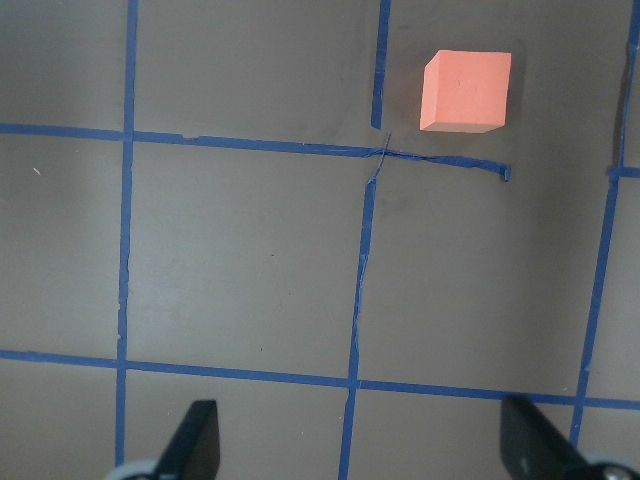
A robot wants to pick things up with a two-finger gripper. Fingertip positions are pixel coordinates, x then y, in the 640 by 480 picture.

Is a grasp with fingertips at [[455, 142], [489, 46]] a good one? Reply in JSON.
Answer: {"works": true}

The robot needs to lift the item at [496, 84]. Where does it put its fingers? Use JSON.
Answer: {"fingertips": [[454, 46], [467, 142]]}

